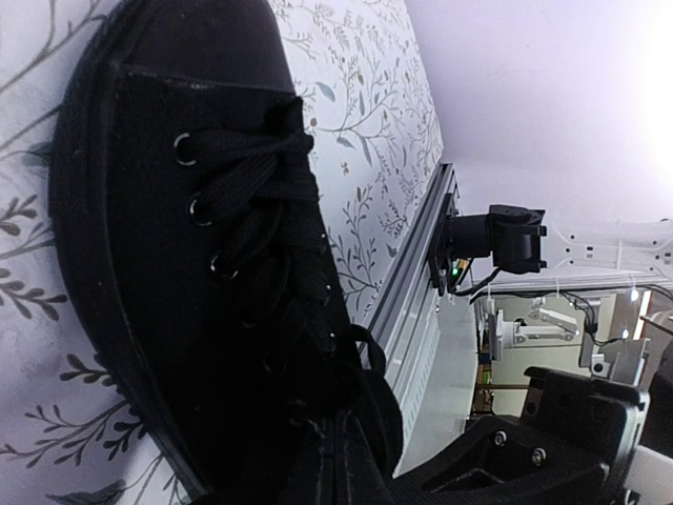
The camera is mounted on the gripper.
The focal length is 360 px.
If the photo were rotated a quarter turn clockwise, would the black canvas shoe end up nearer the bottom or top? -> Top.
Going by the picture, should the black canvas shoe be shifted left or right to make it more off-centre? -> Left.
